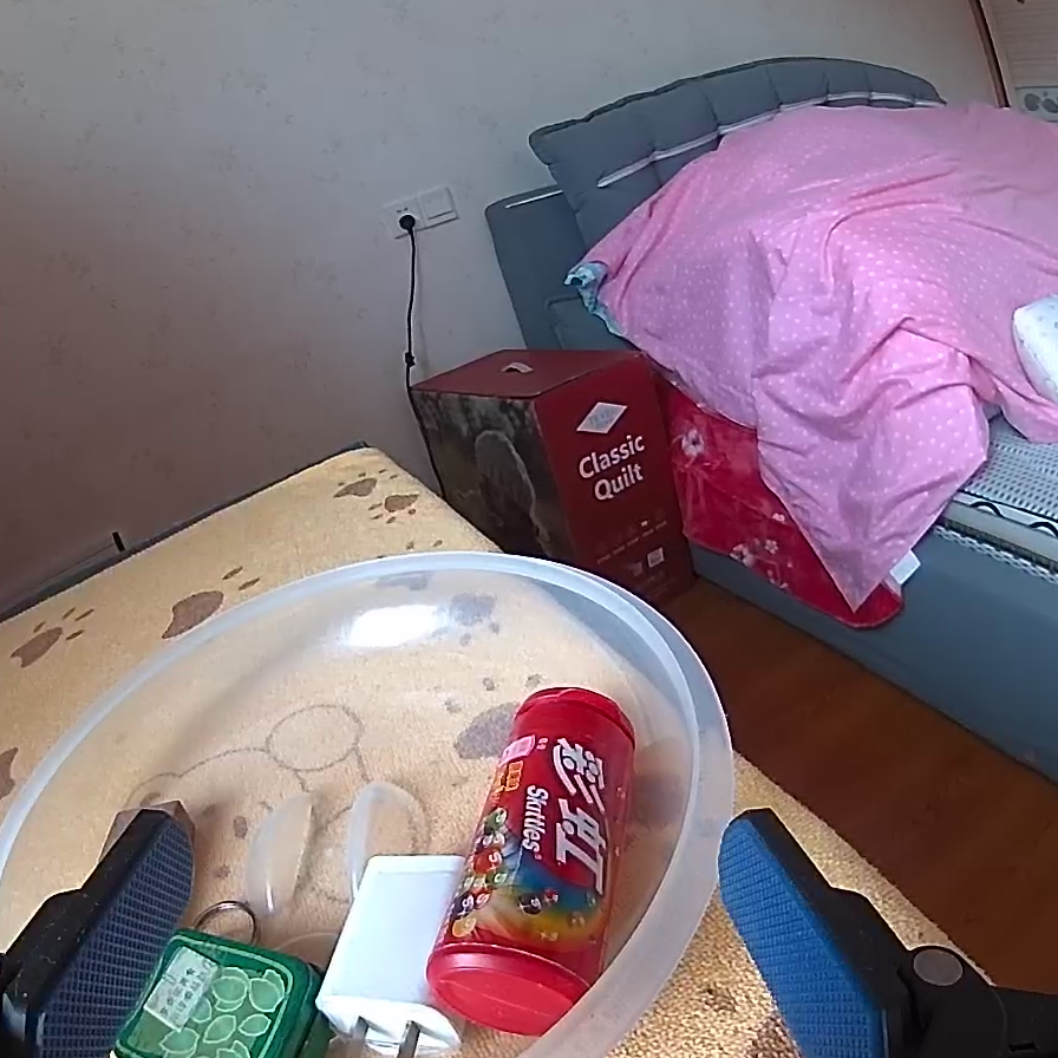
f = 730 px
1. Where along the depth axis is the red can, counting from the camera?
14.7 centimeters
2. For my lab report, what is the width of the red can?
3.2 centimeters
